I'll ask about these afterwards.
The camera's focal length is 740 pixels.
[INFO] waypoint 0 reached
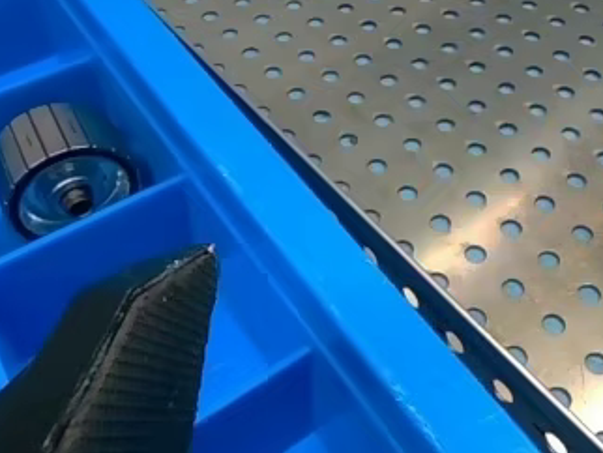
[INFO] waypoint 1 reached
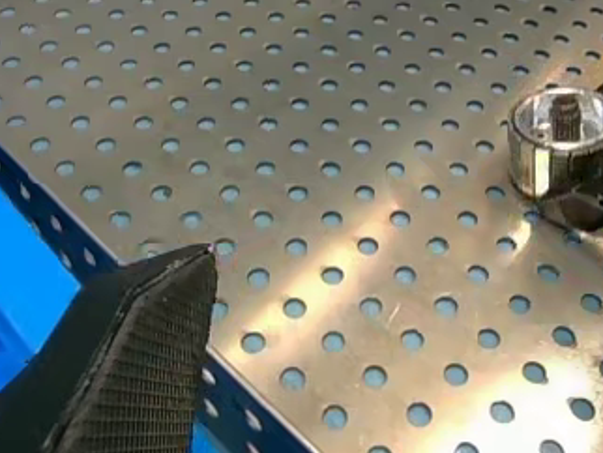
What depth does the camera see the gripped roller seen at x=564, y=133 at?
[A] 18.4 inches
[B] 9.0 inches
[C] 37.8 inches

B

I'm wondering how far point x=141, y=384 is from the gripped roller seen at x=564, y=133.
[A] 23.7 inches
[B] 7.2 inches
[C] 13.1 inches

B

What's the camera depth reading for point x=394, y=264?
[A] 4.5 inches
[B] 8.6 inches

B

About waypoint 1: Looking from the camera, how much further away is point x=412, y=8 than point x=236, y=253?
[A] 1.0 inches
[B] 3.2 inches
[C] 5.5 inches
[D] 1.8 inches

B

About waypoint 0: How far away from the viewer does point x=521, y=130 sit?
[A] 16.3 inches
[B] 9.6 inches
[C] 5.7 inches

B

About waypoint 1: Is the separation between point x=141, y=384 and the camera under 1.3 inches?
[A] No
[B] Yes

A

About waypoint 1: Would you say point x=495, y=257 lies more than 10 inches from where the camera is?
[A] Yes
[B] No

B

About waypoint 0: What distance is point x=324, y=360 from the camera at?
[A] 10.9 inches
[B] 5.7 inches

B

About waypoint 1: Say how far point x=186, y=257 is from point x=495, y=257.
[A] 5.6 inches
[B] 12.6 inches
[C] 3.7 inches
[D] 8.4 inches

A

